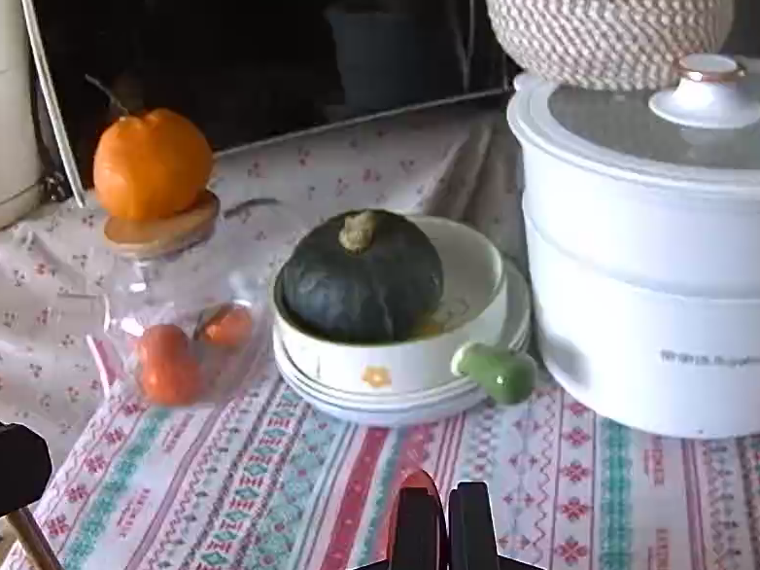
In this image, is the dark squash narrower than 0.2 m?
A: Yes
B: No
A: Yes
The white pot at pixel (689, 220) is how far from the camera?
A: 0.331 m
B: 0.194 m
A: 0.331 m
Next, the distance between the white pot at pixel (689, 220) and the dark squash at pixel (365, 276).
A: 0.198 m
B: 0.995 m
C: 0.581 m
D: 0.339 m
A: 0.198 m
